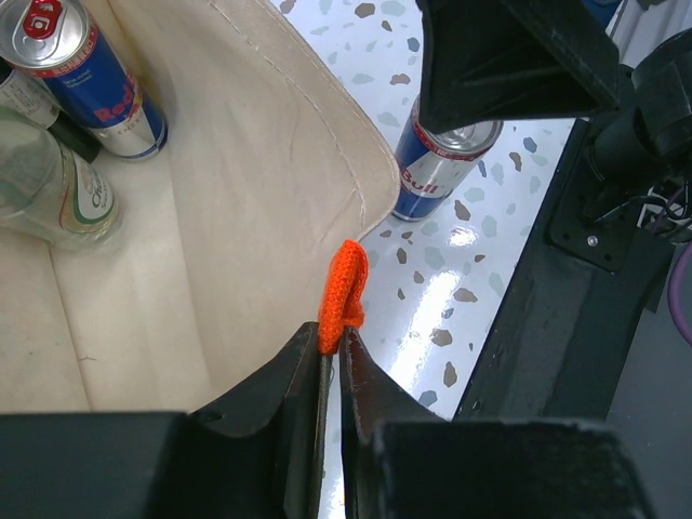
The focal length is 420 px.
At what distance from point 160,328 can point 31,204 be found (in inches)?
4.90

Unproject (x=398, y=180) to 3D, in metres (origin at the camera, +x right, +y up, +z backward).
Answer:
(0.016, 0.030, -0.153)

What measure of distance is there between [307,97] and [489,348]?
26.1cm

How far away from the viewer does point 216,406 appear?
0.079m

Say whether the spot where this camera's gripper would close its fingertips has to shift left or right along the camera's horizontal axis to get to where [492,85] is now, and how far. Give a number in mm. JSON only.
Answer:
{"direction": "right", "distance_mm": 58}

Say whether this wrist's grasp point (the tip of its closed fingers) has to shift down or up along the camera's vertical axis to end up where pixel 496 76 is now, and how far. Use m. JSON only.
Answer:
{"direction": "up", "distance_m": 0.087}

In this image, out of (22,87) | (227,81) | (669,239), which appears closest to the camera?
(227,81)

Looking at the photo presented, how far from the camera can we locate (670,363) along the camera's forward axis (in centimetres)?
35.3

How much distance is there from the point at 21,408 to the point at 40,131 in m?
0.164

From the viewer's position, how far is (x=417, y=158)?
0.848 feet

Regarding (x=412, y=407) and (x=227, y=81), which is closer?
(x=412, y=407)

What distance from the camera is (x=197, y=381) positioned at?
0.321 m

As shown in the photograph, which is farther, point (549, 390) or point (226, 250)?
point (549, 390)

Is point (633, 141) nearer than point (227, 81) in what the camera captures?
No

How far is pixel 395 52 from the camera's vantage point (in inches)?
15.60

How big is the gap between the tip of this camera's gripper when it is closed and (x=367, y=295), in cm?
20.1

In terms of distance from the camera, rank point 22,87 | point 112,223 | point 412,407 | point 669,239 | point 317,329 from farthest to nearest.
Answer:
point 669,239 > point 112,223 > point 22,87 > point 317,329 > point 412,407

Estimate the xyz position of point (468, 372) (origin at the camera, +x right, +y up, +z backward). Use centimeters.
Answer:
(9.4, -8.9, -34.3)

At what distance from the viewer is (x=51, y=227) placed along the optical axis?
0.271 meters

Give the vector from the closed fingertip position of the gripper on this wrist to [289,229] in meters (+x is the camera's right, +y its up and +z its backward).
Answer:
(-0.026, 0.042, -0.081)

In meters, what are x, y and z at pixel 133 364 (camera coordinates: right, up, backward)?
(-0.168, -0.078, -0.320)

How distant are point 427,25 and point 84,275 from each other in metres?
0.321

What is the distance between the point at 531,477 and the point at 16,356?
1.057 feet

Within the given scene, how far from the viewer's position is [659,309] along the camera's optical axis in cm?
36.0

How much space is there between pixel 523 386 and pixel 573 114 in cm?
26.2

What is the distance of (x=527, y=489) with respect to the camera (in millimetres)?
30

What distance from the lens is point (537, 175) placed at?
0.383 m
